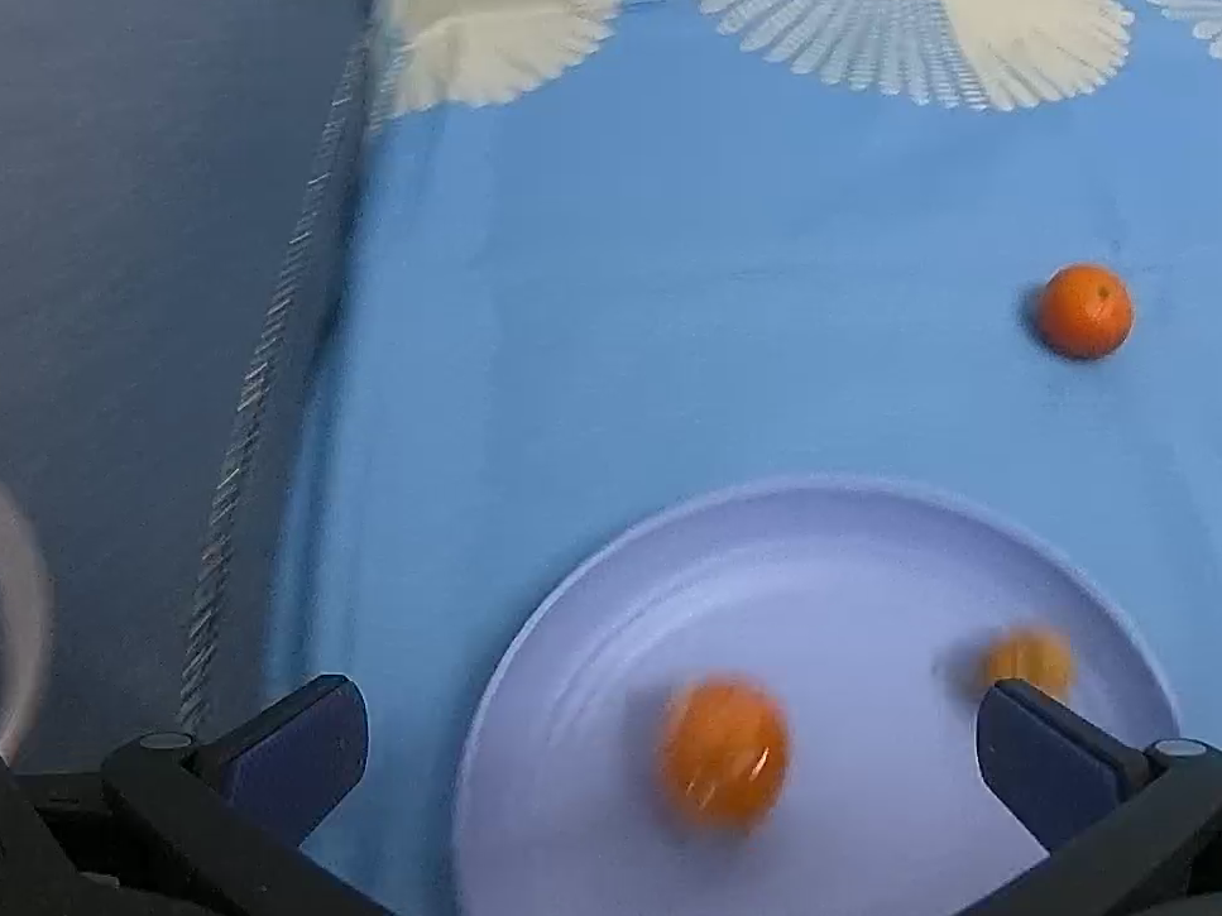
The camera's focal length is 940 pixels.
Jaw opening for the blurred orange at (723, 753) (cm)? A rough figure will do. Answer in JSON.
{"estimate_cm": 4}
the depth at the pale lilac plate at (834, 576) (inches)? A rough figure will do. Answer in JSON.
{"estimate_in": 11}
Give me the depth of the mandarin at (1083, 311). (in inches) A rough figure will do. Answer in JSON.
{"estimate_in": 13}
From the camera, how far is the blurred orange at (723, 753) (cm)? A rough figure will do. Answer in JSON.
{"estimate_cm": 23}
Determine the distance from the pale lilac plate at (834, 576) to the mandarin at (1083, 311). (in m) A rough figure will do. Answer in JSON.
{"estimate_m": 0.16}
